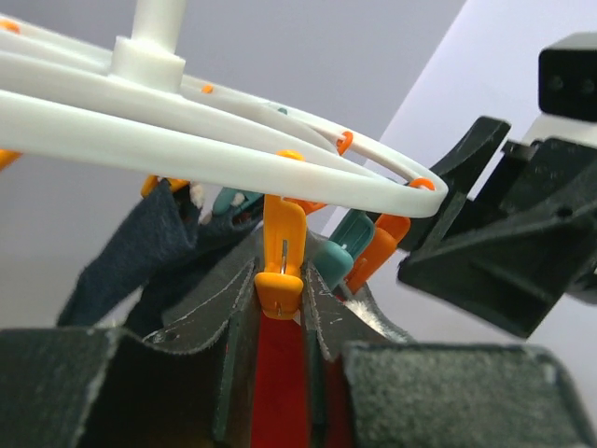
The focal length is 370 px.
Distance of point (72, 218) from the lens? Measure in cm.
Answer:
The distance between the lens and point (72, 218) is 46 cm.
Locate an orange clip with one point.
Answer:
(280, 275)
